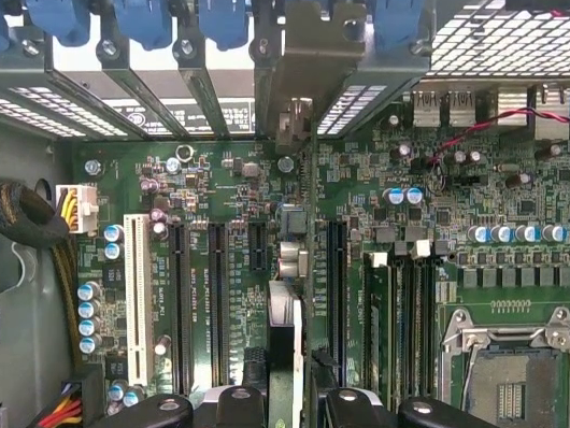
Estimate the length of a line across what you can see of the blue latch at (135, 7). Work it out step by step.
Actual size ~ 1.3 cm
Edge pixels: (115, 11), (168, 2)
Size in the image = sqrt((168 - 115)**2 + (11 - 2)**2) = 54 px
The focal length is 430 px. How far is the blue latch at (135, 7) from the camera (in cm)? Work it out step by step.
Depth = focal length * actual size / size in the image = 430 * 1.3 / 54 = 10.4 cm
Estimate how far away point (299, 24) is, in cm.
10.3
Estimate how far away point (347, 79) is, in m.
0.119
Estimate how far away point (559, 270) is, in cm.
22.6
